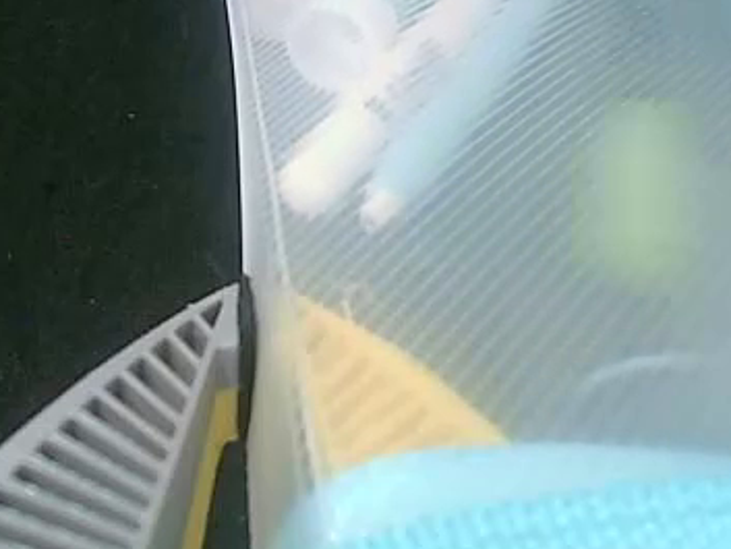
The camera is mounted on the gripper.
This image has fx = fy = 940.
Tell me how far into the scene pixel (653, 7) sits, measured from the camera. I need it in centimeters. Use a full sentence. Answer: The estimated depth of pixel (653, 7) from the camera is 24 centimeters.
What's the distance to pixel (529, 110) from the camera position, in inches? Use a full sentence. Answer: Pixel (529, 110) lies at roughly 9 inches from the camera.
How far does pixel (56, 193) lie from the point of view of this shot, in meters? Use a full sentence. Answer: Seen from the camera, pixel (56, 193) lies at a depth of 0.23 meters.
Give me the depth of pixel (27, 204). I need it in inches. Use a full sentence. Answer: In camera coordinates, pixel (27, 204) has a depth of 9 inches.
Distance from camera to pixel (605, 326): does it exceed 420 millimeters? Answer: No
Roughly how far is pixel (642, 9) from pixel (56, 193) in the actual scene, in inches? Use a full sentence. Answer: Measured point to point, pixel (642, 9) and pixel (56, 193) are 6 inches apart.
